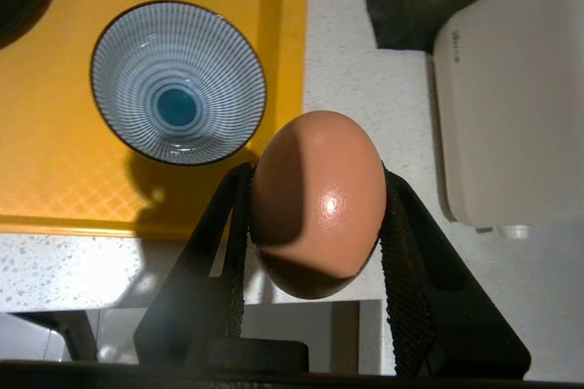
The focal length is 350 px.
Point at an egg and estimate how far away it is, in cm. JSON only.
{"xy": [317, 203], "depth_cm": 9.9}
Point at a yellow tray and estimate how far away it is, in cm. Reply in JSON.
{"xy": [15, 178], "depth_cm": 22.9}
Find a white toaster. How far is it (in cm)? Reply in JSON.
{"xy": [523, 125], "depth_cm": 29.2}
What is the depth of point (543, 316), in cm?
40.5
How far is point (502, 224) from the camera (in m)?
0.342
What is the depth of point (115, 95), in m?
0.229
